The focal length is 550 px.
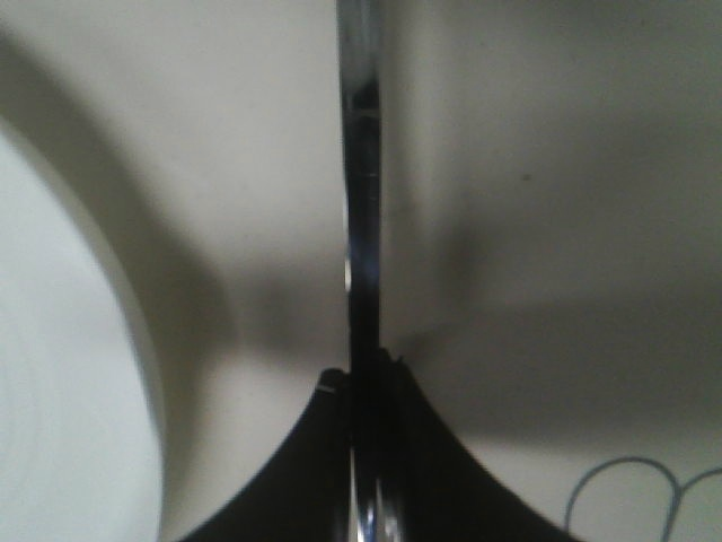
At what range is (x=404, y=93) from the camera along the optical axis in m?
0.12

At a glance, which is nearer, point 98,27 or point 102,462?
point 98,27

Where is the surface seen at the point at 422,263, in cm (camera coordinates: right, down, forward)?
(1.5, 0.1, 12.6)

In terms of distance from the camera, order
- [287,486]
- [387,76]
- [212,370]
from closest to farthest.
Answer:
[287,486]
[387,76]
[212,370]

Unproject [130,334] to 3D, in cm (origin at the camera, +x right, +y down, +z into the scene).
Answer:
(-5.2, 1.8, 12.9)

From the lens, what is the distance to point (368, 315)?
0.420 feet

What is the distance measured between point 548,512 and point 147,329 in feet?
0.36

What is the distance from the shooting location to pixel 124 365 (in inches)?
5.09

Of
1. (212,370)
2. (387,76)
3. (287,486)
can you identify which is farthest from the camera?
(212,370)

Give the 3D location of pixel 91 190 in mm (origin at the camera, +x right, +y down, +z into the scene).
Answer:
(-60, -15, 127)

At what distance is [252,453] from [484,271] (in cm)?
7.5

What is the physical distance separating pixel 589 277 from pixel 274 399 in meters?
0.08

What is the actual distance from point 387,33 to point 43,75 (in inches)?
2.95

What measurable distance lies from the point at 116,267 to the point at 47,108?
1.48 inches

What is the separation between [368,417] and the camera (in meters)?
0.12

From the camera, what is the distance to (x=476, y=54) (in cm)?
11.4

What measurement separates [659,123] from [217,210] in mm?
96

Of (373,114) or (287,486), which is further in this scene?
(373,114)

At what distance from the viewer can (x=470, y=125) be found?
0.387ft

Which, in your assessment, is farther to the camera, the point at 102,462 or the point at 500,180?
the point at 102,462

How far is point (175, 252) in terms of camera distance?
0.427ft

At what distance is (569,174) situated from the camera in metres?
0.12

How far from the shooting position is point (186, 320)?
0.441 feet
